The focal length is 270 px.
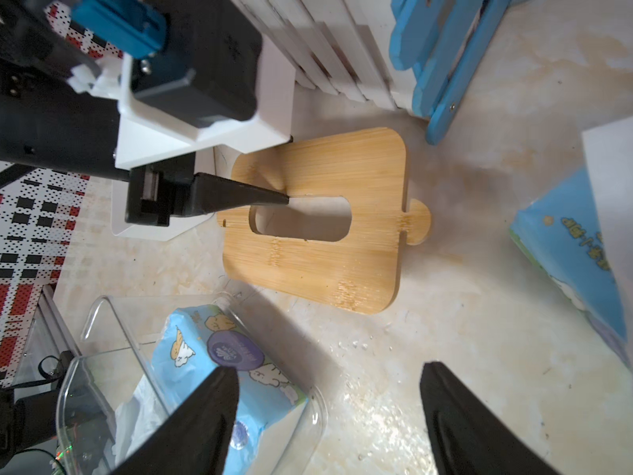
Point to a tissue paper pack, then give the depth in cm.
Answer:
(227, 354), 22.3 cm

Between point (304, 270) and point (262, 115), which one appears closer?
point (262, 115)

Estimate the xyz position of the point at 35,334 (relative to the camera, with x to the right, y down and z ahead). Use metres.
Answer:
(-0.596, 0.192, 0.590)

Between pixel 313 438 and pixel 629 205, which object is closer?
pixel 629 205

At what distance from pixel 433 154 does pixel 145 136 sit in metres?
0.184

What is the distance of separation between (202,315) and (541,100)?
0.310 meters

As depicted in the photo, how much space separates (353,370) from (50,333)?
0.663m

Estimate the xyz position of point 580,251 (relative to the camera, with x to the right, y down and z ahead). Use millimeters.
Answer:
(110, 5, 107)

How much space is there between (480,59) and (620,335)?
17.3 cm

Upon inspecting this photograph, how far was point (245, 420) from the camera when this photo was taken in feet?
0.609

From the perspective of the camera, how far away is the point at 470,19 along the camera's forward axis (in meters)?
0.149

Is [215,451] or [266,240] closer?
[215,451]

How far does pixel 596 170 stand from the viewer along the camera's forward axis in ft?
0.274

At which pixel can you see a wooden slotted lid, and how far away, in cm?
(330, 263), 18.7 cm

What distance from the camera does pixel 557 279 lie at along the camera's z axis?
128 millimetres

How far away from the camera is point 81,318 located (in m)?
0.491

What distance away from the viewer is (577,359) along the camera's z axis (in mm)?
143

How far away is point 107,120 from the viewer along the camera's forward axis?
5.27 inches

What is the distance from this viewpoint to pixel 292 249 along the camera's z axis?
209 mm
